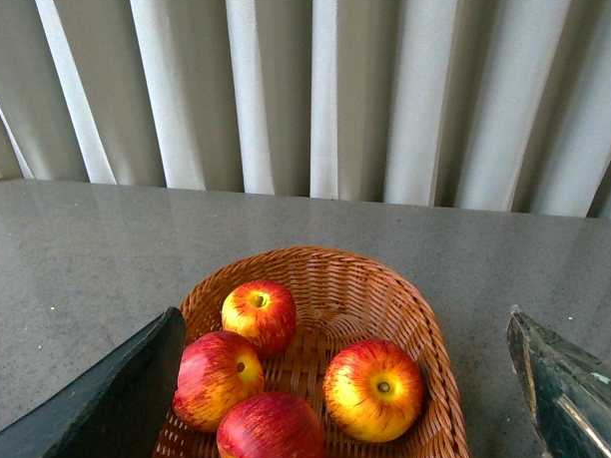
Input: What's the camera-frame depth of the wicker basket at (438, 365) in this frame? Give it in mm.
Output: 297
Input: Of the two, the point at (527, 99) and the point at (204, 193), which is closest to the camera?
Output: point at (527, 99)
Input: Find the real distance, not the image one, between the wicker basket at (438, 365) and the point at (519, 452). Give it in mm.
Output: 107
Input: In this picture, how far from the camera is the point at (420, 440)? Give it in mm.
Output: 277
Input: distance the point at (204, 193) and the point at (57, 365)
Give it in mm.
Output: 398
